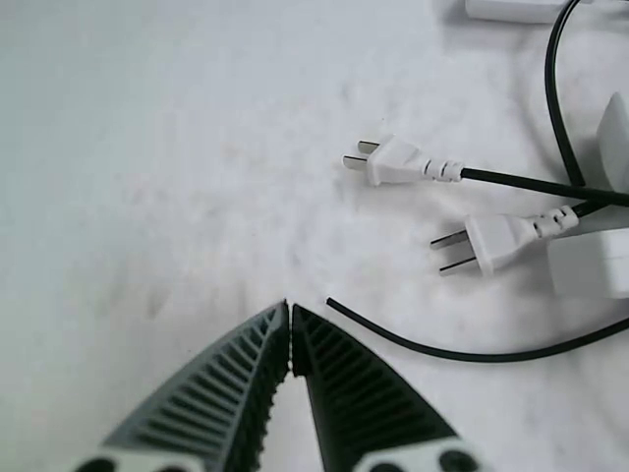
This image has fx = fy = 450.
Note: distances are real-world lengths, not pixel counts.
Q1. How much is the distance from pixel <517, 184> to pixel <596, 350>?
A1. 6.1 cm

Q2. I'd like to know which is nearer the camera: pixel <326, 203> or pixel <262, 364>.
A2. pixel <262, 364>

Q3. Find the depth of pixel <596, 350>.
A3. 14.9 cm

